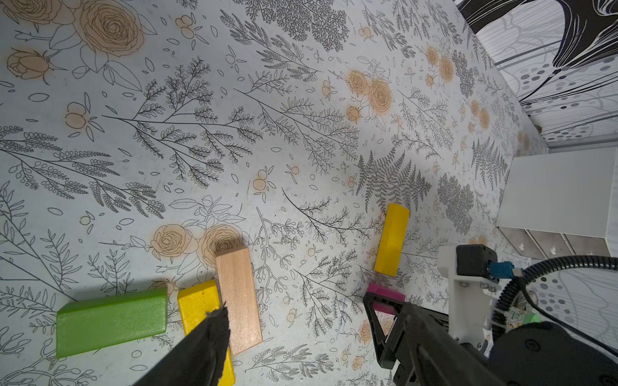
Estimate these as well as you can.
(1) Okay, the yellow block seen at <397, 215> versus the wood block seen at <232, 261>: which one's closer to the camera? Use a full sentence.
Solution: Of the wood block seen at <232, 261> and the yellow block seen at <397, 215>, the one nearer the lens is the wood block.
(2) Not the length, the width: how wide is the wood block seen at <232, 261>? Give it in inches. Use a full sentence.
Solution: From the image, the width of the wood block seen at <232, 261> is estimated at 1.1 inches.
(3) What's the physical length of the wood block seen at <232, 261>? Give it in inches. Use a full sentence.
Solution: The true length of the wood block seen at <232, 261>, not its pixel size, is 3.6 inches.
